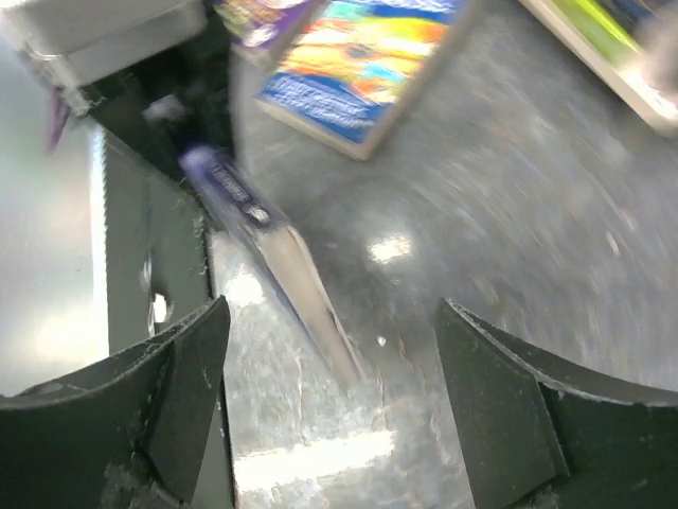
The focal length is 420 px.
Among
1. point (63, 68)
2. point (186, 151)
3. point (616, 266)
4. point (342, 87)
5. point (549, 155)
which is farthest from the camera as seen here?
point (342, 87)

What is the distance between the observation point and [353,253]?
38.2 centimetres

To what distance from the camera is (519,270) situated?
1.127 feet

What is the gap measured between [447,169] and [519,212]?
7.5 centimetres

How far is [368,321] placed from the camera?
0.362 m

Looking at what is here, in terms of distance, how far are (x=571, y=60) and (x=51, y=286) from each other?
576mm

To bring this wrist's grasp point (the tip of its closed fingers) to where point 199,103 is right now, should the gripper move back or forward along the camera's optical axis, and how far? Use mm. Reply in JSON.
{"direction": "forward", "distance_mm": 36}

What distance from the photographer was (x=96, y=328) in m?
0.421

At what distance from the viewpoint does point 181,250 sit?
0.424 m

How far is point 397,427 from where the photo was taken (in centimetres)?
33.4

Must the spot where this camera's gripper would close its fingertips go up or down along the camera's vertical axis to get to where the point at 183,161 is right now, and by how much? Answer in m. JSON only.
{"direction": "up", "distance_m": 0.067}

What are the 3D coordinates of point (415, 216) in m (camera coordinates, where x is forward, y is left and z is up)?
(0.377, -0.072, 0.035)

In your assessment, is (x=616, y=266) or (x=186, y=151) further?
(x=616, y=266)

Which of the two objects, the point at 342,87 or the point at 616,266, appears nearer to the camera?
the point at 616,266

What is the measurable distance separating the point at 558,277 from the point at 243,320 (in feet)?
0.912

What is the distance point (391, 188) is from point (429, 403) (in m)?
0.192

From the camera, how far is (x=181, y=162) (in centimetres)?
20.4

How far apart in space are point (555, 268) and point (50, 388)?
1.147ft

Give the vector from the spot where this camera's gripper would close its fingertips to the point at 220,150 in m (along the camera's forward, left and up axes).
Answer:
(0.060, 0.057, 0.074)

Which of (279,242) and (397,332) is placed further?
(397,332)

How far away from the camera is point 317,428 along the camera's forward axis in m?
0.349

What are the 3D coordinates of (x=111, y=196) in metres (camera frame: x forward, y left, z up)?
(0.462, 0.253, 0.066)

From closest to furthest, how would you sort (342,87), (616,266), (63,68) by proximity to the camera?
(63,68) < (616,266) < (342,87)

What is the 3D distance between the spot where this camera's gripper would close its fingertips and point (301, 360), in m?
0.232

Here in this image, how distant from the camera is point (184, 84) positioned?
0.179m

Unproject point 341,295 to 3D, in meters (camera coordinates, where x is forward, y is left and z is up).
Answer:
(0.374, -0.004, -0.036)

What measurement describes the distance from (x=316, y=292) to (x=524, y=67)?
0.343 m
